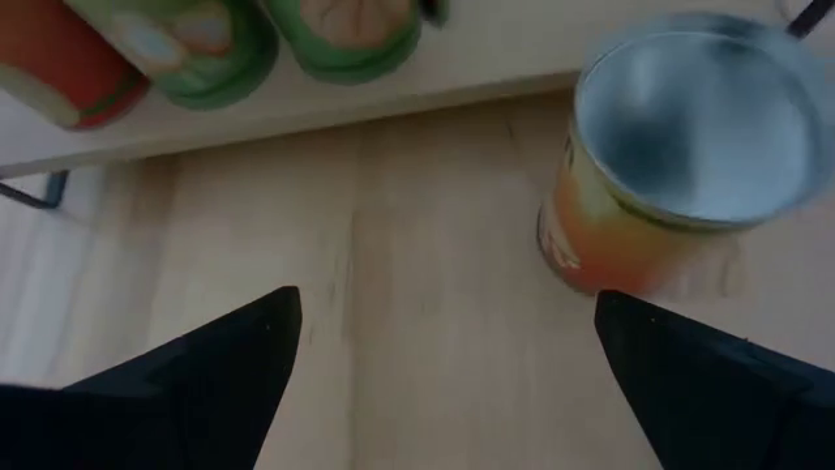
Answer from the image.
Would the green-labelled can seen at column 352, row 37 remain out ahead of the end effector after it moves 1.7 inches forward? yep
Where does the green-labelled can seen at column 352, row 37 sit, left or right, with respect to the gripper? left
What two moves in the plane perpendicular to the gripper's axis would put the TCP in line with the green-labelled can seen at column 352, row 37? left 1.6 inches / up 3.0 inches
